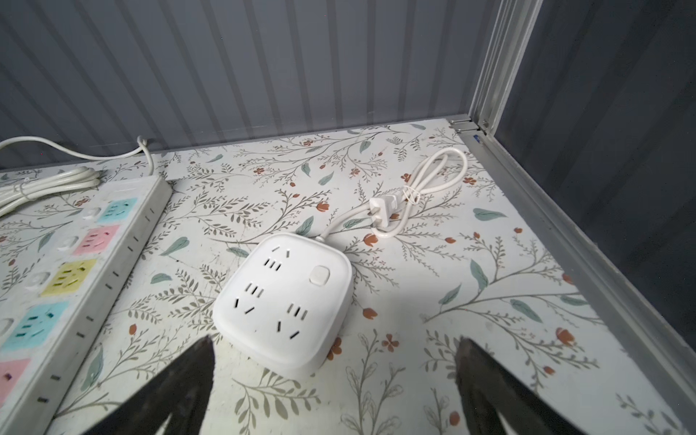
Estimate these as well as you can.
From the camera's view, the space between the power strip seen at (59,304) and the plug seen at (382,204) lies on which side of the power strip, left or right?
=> right
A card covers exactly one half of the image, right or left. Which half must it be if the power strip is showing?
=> right
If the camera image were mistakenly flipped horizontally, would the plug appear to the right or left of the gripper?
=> left
